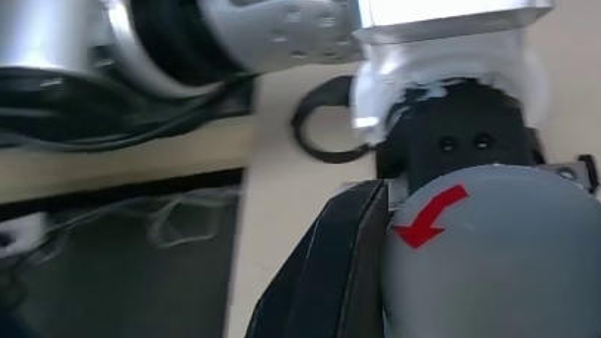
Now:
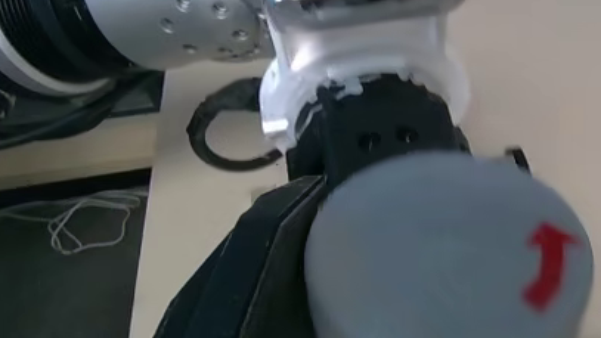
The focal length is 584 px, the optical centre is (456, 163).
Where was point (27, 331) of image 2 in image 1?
[132, 316]
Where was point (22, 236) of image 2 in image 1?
[129, 229]
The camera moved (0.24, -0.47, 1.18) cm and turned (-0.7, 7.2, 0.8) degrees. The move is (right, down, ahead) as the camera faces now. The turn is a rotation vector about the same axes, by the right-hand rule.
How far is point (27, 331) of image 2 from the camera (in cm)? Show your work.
In image 1: (132, 316)
Lens distortion: too large to triangulate
Depth ≈ 93.8 cm
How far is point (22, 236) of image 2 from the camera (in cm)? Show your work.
In image 1: (129, 229)
Lens distortion: small
Corrected for the turn = (129, 229) rotated by (0.7, -7.2, -0.8) degrees = (26, 233)
Parallax in x = 26 - 22 = 4 px, too small to triangulate
Depth ≈ 107.0 cm
